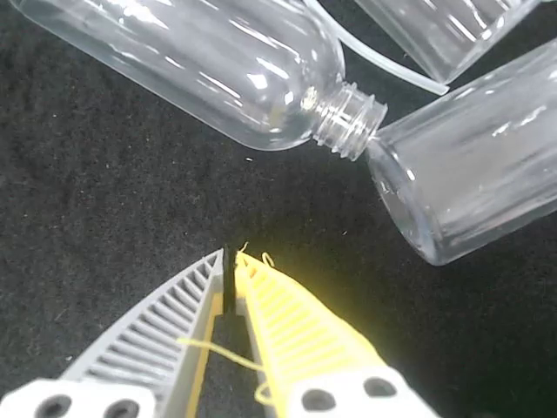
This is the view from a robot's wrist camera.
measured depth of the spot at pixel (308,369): 89 millimetres
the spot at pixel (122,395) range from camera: 73 millimetres
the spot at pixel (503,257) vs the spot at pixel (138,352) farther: the spot at pixel (503,257)
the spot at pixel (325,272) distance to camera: 153 millimetres
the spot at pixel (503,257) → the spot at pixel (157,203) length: 134 millimetres
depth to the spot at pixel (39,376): 156 millimetres
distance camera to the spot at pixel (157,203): 158 millimetres
